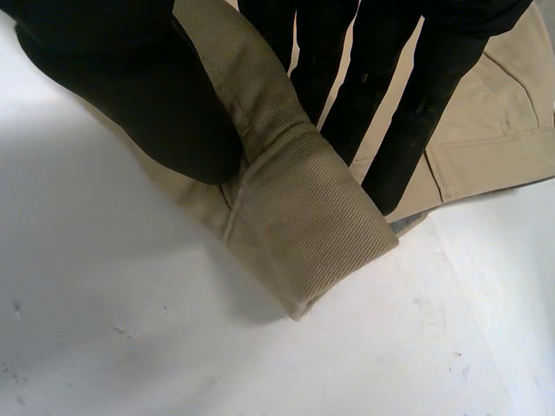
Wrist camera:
Next: point column 160, row 236 or point column 527, row 294, which is closer to the camera? Point column 160, row 236.
depth of point column 83, row 286
(in metres) 0.114 metres.
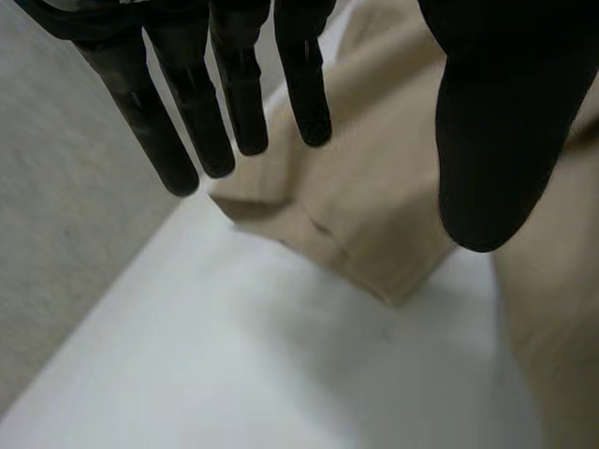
Next: point column 27, row 284 or point column 238, row 249, which is closer to the camera? Point column 238, row 249.
depth of point column 453, row 277
(in metres) 0.168 metres.
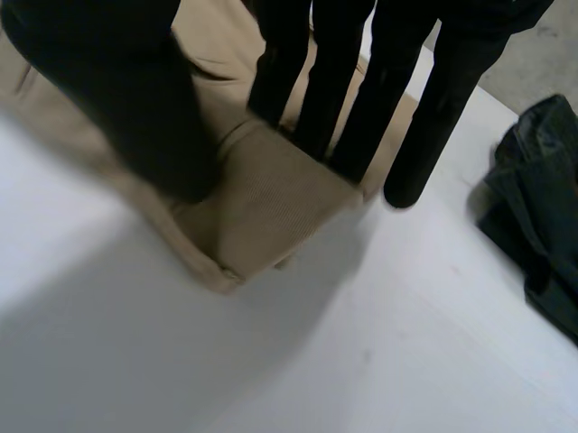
Next: point column 382, row 227 or the cloth at column 263, row 207, which is closer to the camera? The cloth at column 263, row 207.
depth of the dark garment at column 542, row 207
(in metres) 0.208 metres.
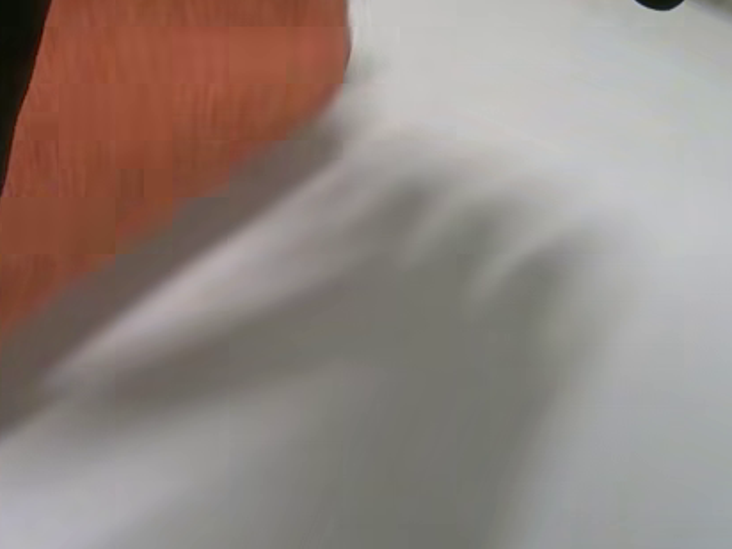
Next: point column 411, row 180 or point column 453, row 509, which is closer to the camera? Point column 453, row 509.
depth of point column 240, row 539
(in metres) 0.139 metres.
